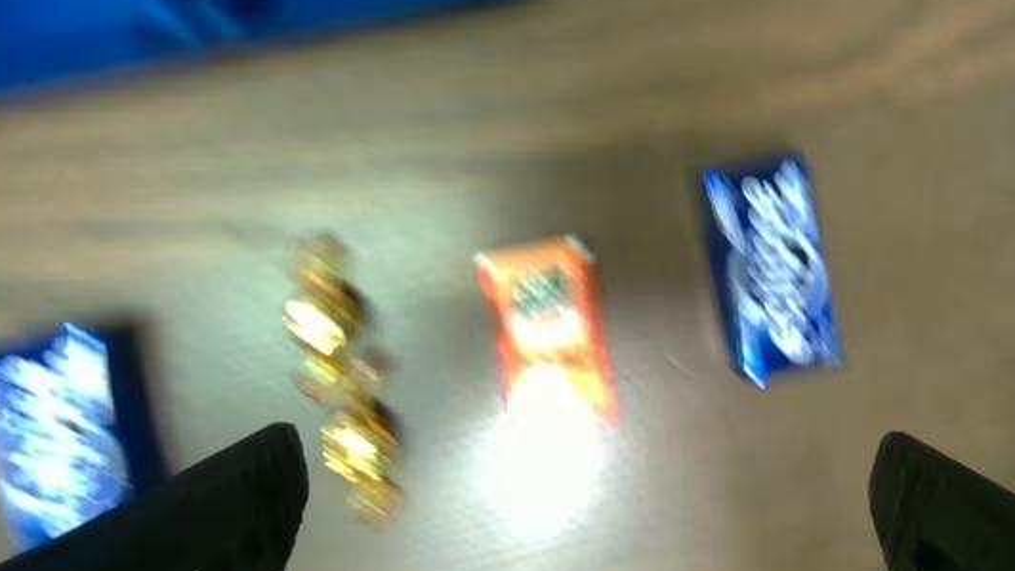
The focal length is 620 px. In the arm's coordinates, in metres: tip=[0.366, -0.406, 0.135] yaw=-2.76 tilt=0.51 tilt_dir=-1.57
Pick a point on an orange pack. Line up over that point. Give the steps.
Orange pack: pixel (544, 325)
Going straight down, the gripper lands at: (526, 346)
Offset right in the picture ≈ 0.006 m
Offset up in the picture ≈ 0.007 m
Picture right, in the arm's axes = (cos(yaw), sin(yaw)) = (cos(-2.76), sin(-2.76)) = (-0.928, -0.372)
Picture up, in the arm's axes = (-sin(yaw), cos(yaw)) = (0.372, -0.928)
Move = offset right × picture right + offset up × picture up = 0.006 × (-0.928, -0.372) + 0.007 × (0.372, -0.928) = (-0.003, -0.009) m
Goal = tip + move = (0.366, -0.406) + (-0.003, -0.009) = (0.363, -0.415) m
Length of the move = √((-0.003)² + (-0.009)²) = 0.009 m
Lined up before the move (within 0.02 m)? 0.009 < 0.02, so yes
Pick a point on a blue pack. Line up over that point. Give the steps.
Blue pack: pixel (773, 268)
Going straight down, the gripper lands at: (526, 346)
Offset right in the picture ≈ 0.082 m
Offset up in the picture ≈ 0.028 m
Picture right, in the arm's axes = (cos(yaw), sin(yaw)) = (cos(-2.76), sin(-2.76)) = (-0.928, -0.372)
Picture up, in the arm's axes = (-sin(yaw), cos(yaw)) = (0.372, -0.928)
Move = offset right × picture right + offset up × picture up = 0.082 × (-0.928, -0.372) + 0.028 × (0.372, -0.928) = (-0.066, -0.056) m
Goal = tip + move = (0.366, -0.406) + (-0.066, -0.056) = (0.300, -0.462) m
Length of the move = √((-0.066)² + (-0.056)²) = 0.087 m
Lined up before the move (within 0.02 m)? 0.087 ≥ 0.02, so no
